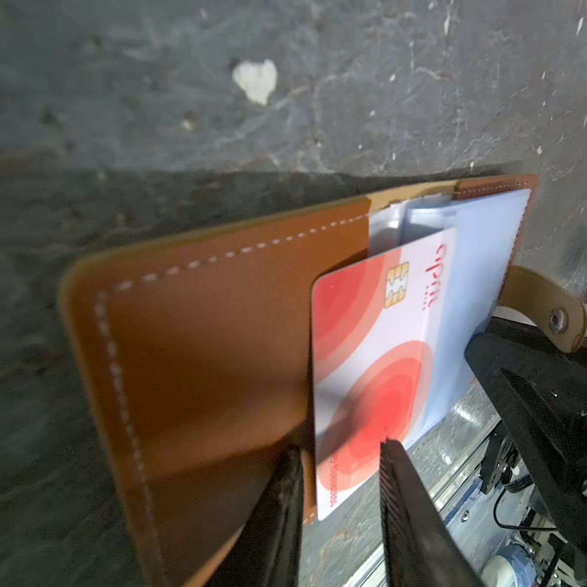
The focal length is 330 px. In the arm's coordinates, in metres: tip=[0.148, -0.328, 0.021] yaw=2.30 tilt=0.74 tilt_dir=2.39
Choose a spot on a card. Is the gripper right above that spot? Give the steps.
Card: pixel (378, 302)
Spot straight below the gripper: (328, 455)
Offset right in the picture ~ 0.016 m
Offset up in the picture ~ 0.043 m
Picture right, in the arm's axes = (cos(yaw), sin(yaw)) = (cos(2.30), sin(2.30)) = (-0.666, 0.746)
Picture up, in the arm's axes = (-sin(yaw), cos(yaw)) = (-0.746, -0.666)
Move = offset right * picture right + offset up * picture up = 0.016 * (-0.666, 0.746) + 0.043 * (-0.746, -0.666) = (-0.043, -0.017) m
New position = tip + move = (0.148, -0.328) + (-0.043, -0.017) = (0.105, -0.345) m
Distance to move = sqrt((-0.043)**2 + (-0.017)**2) = 0.046 m
Lined up (within 0.02 m)? 0.046 >= 0.02, so no
